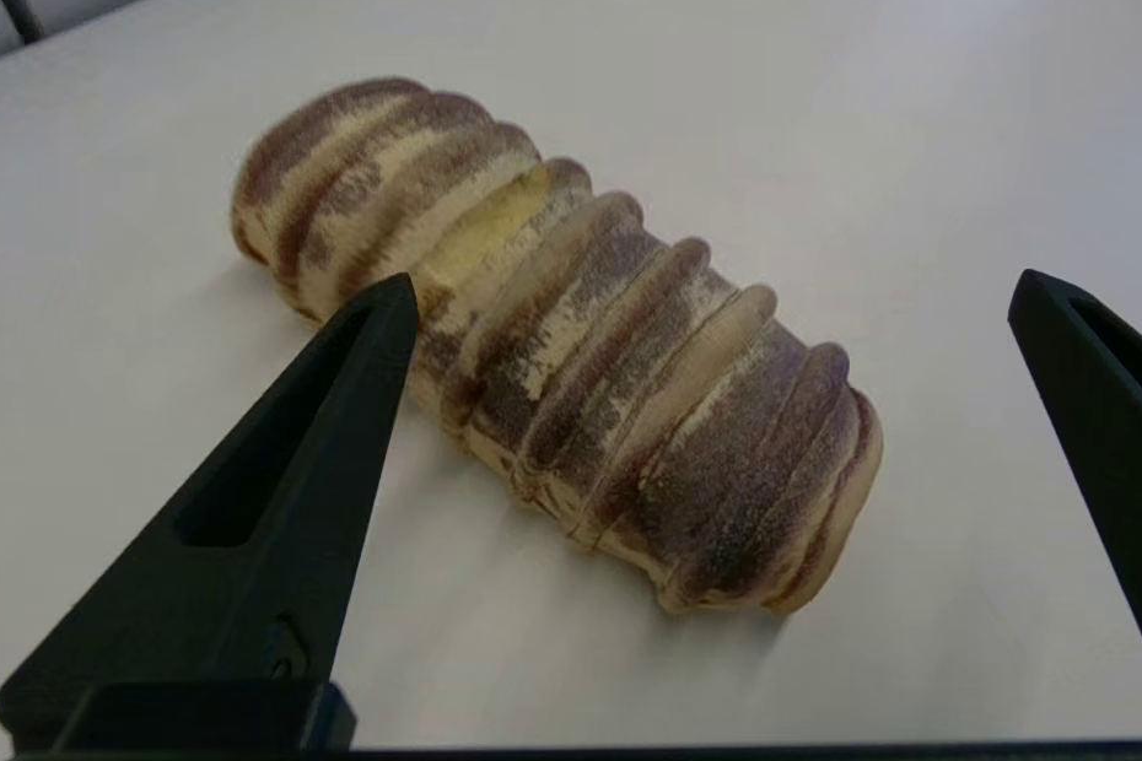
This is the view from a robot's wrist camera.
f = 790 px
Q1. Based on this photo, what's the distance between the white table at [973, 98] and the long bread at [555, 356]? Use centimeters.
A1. Roughly 21.9 cm.

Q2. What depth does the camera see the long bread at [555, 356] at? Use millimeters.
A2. It's roughly 152 mm from the lens.

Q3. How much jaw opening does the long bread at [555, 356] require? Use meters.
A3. Somewhere near 0.060 m.

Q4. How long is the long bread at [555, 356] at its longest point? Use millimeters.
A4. Around 150 mm, longest side.

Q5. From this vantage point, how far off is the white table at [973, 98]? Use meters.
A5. The camera is 0.297 m from the white table at [973, 98].

